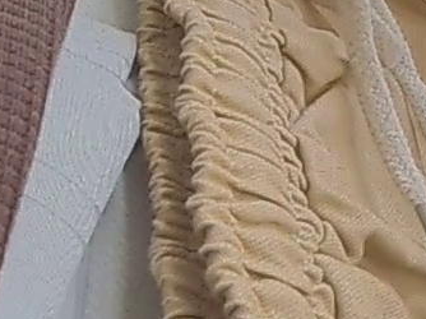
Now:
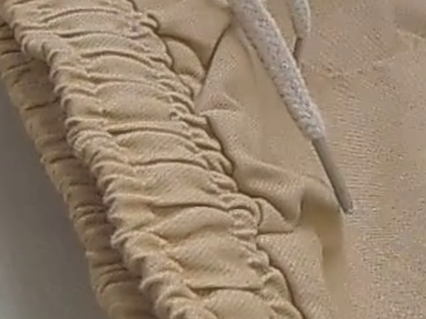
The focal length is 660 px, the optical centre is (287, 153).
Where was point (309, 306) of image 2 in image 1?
moved
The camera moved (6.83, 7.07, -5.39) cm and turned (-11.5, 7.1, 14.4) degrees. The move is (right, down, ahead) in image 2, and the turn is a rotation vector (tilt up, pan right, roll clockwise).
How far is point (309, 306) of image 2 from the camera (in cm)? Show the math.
Same point in image 1: it moved, so can't triangulate
Depth by eye ≈ 10.4 cm
